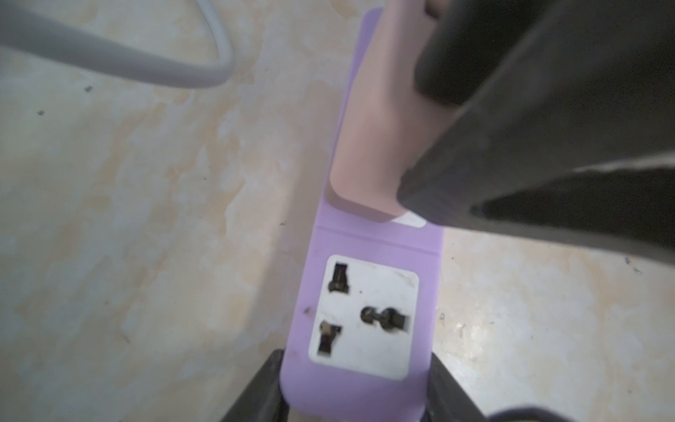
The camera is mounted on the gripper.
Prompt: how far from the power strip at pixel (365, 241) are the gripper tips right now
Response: 1.9 inches

